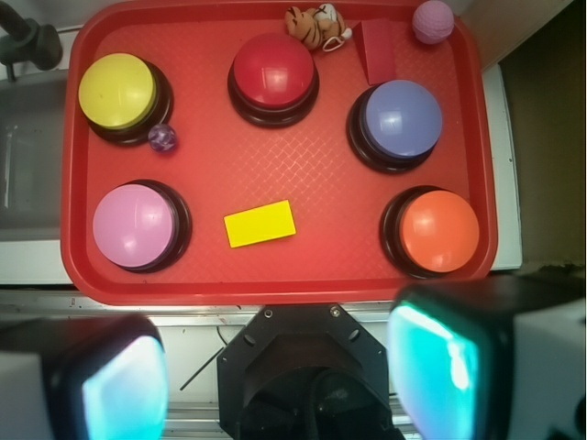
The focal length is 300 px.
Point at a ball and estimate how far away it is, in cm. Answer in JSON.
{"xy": [163, 137], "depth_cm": 25.9}
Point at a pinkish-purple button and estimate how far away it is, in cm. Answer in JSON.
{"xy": [136, 225], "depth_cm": 24.9}
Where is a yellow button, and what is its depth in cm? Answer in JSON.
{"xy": [116, 91], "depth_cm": 25.1}
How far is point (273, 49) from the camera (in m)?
0.254
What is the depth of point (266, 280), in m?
0.282
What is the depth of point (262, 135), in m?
0.288
